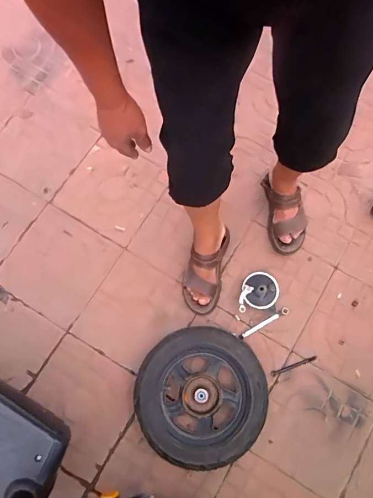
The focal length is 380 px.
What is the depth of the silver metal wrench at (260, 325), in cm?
110.1
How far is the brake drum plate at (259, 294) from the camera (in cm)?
110.9
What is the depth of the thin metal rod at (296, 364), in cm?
108.1
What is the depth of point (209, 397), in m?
0.977
